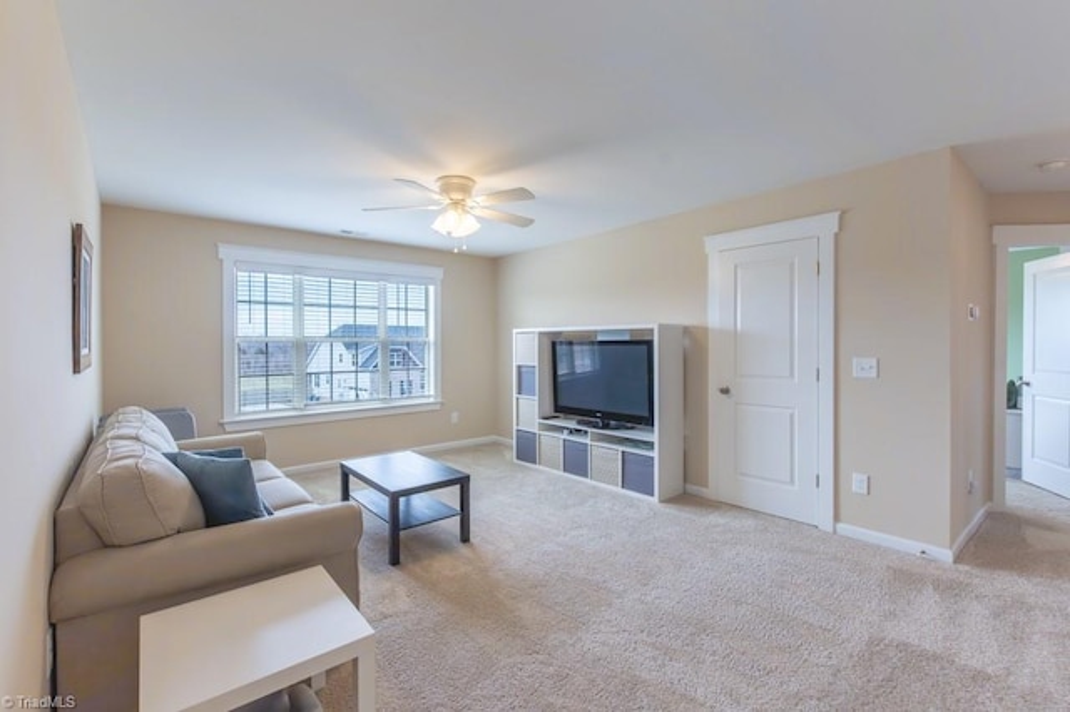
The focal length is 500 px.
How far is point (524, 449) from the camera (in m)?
5.178
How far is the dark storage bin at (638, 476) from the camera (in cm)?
413.7
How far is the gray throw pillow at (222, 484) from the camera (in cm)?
190.3
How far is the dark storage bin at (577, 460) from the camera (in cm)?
465.2
